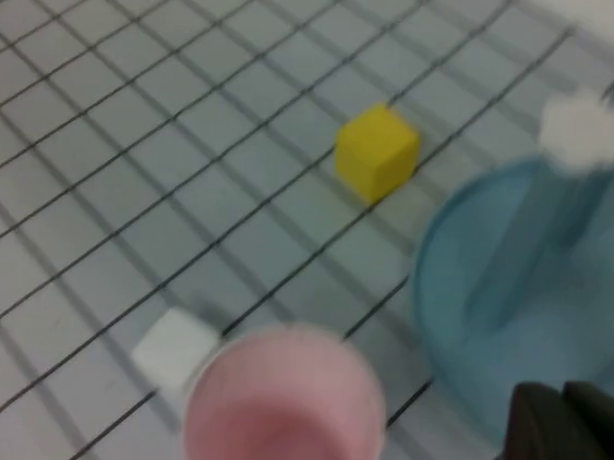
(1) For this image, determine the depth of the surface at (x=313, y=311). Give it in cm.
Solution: 38.4
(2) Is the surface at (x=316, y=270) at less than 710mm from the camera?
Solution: yes
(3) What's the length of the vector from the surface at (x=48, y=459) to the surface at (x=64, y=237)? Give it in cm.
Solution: 14.1
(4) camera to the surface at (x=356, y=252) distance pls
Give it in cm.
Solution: 40.4
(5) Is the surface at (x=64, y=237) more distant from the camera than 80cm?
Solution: no
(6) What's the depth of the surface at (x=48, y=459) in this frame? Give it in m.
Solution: 0.341
